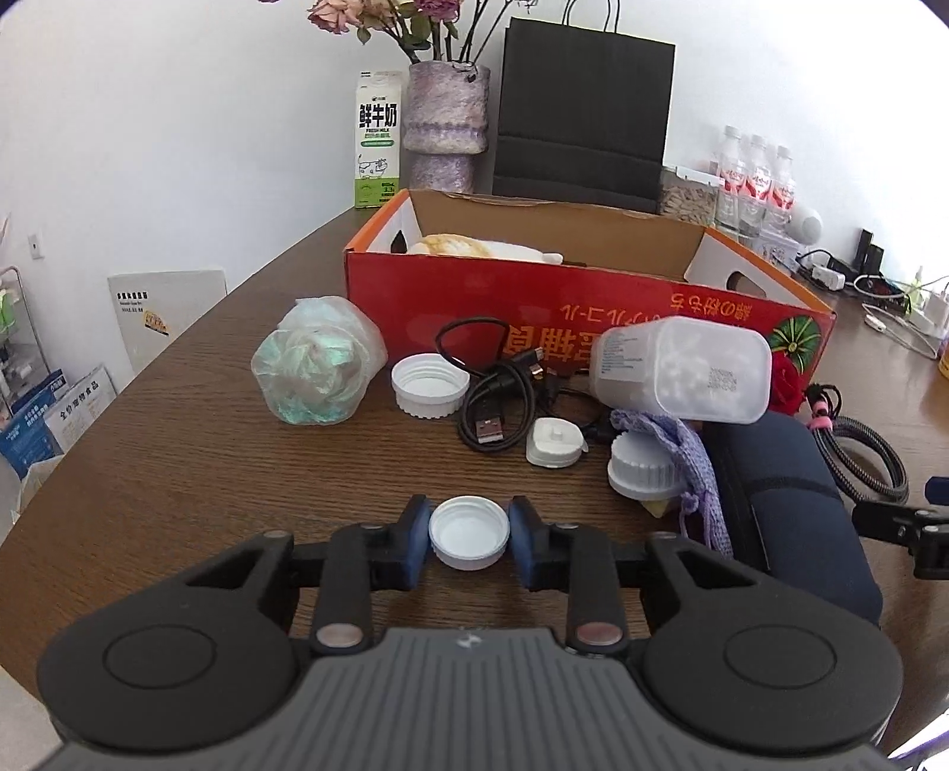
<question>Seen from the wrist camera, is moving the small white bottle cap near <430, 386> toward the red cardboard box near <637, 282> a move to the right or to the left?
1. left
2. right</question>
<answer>2</answer>
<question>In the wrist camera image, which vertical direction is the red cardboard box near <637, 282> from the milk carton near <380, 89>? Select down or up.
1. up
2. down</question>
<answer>2</answer>
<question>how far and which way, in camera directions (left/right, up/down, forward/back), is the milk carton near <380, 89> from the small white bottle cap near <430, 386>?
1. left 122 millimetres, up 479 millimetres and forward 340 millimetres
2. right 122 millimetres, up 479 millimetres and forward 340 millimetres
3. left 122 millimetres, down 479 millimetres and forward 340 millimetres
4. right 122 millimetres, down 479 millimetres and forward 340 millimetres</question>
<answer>1</answer>
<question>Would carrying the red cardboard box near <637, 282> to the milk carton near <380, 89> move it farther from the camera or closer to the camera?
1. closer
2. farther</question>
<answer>2</answer>
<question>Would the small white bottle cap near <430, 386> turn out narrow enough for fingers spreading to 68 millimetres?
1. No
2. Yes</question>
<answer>2</answer>
